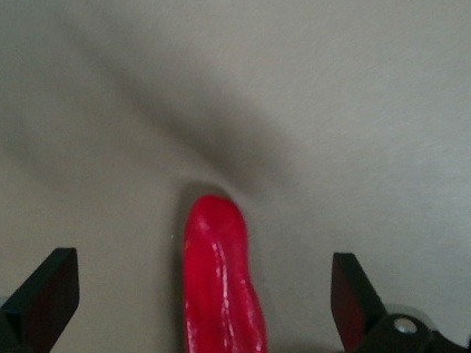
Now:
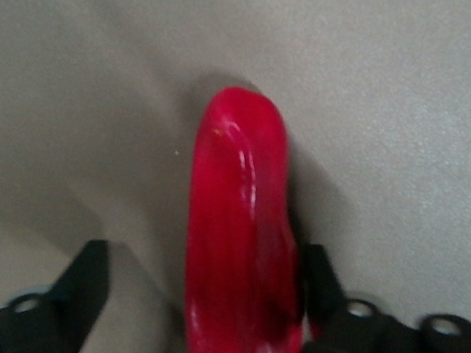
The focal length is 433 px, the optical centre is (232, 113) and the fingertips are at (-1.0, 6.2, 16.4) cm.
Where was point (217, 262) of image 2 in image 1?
[204, 316]
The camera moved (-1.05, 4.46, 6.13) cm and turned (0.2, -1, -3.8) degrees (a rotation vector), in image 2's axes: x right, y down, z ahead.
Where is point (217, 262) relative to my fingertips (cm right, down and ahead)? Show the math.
In image 1: (204, 316)
Lens distortion: small
With the camera's turn undone = (204, 316) rotated by (-0.2, 1, 3.8) degrees = (198, 316)
Parallax in y = 316 - 262 = 54 px
Pixels from centre = 316 - 113 = 203 px
Depth = (focal length * move down - pixels from centre * move ahead) / parallax = (433 * 4.46 - 203 * 6.13) / 54 = (1931.18 - 1244.39) / 54 = 686.79 / 54 = 12.7 cm
Right of the camera = (x - centre x) * depth / focal length = (217 - 232) * 12.7 / 433 = -0.4 cm
Down from the camera = (y - centre y) * depth / focal length = (262 - 113) * 12.7 / 433 = 4.4 cm
From the fingertips = (right, down, depth) - fingertips = (-0.4, 4.4, 12.7) - (-1.0, 6.2, 16.4) = (0.6, -1.8, -3.7) cm
If I closed now, would that point be between the fingertips? no
